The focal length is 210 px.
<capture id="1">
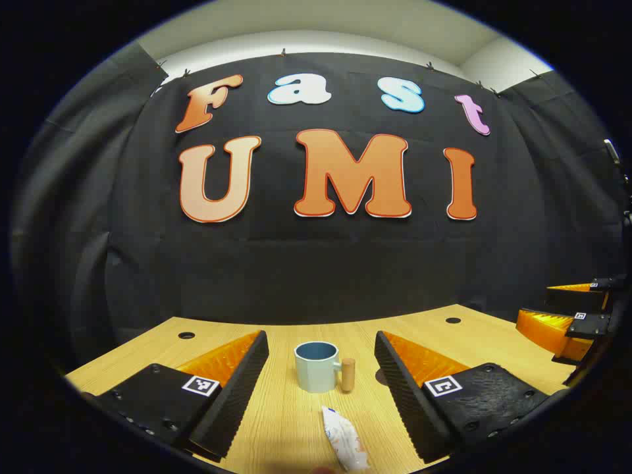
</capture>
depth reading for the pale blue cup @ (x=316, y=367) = 293 mm
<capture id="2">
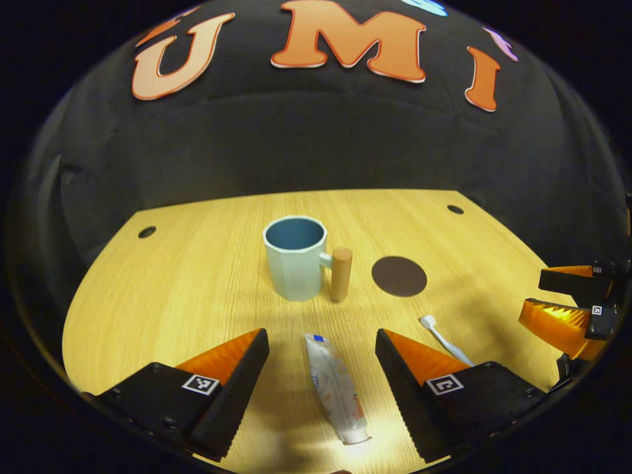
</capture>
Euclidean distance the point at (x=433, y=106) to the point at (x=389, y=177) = 265 mm
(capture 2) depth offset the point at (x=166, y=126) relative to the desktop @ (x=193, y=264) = 68 mm
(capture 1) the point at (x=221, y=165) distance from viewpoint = 631 mm
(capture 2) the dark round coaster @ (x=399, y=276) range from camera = 273 mm
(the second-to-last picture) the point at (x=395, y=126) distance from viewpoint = 654 mm
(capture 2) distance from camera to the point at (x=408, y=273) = 276 mm
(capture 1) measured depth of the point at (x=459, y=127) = 670 mm
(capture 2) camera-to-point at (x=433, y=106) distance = 372 mm
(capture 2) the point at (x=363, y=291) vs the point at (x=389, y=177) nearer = the point at (x=363, y=291)
